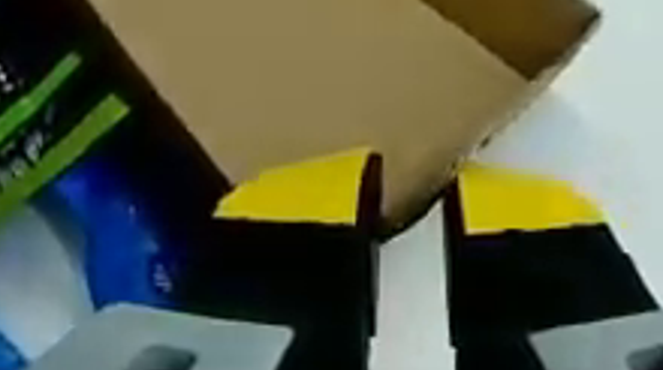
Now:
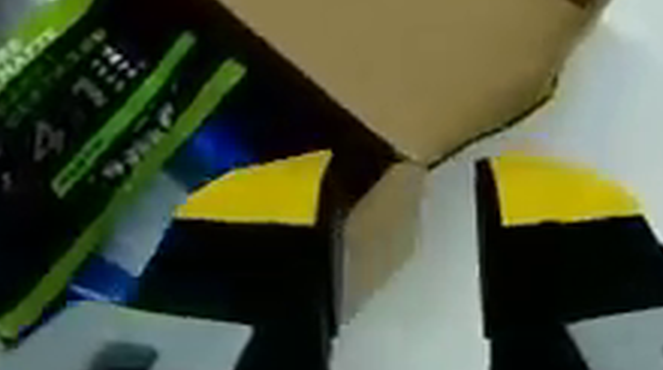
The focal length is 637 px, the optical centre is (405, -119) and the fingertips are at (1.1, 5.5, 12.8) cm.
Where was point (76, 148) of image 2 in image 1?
out of view
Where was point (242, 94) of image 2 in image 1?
[120, 137]
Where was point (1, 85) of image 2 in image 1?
out of view
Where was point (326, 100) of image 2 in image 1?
[204, 158]
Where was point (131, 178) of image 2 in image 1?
out of view
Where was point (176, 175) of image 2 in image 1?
[43, 211]
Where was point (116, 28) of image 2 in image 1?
[1, 32]
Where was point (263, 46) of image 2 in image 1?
[146, 87]
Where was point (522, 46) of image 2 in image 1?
[451, 116]
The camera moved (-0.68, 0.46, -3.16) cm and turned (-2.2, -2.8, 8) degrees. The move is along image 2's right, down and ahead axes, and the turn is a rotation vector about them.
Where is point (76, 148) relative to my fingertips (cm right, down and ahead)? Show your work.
Same point in image 1: out of view, so can't triangulate
Depth by eye ≈ 16.5 cm
Right of the camera ≈ -10.2 cm
Down from the camera ≈ 8.3 cm
From the fingertips = (right, down, depth) - fingertips = (-10.2, 8.3, 16.5) - (1.1, 5.5, 12.8) = (-11.3, 2.8, 3.7) cm
Between the fingers? no
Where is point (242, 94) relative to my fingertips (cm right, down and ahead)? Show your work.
Same point in image 1: (120, 137)
Lens distortion: too large to triangulate
Depth by eye ≈ 17.6 cm
Right of the camera ≈ -4.8 cm
Down from the camera ≈ 6.3 cm
From the fingertips = (right, down, depth) - fingertips = (-4.8, 6.3, 17.6) - (1.1, 5.5, 12.8) = (-5.9, 0.8, 4.8) cm
Between the fingers? no
